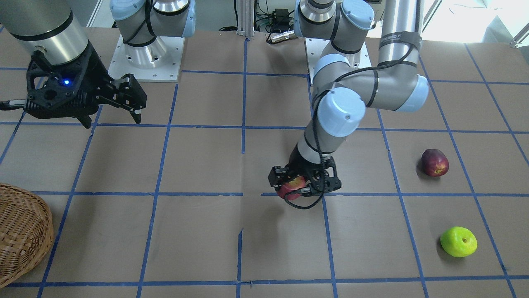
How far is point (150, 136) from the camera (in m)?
0.938
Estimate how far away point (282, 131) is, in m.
0.973
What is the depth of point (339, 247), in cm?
79.1
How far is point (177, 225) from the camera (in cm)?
80.0
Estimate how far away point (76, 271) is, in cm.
72.5
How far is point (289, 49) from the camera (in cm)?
116.0
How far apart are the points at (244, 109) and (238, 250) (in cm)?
47.6
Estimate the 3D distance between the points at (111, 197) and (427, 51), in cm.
130.6
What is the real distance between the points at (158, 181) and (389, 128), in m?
0.779
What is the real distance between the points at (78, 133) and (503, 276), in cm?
131.4
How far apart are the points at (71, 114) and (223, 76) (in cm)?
74.3
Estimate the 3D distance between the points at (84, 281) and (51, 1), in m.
0.661
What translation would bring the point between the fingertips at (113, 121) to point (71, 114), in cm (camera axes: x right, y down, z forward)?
2.7, 0.8, -15.9
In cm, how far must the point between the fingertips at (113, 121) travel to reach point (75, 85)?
17.7
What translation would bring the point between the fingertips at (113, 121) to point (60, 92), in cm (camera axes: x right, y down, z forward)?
2.4, -1.8, -17.5
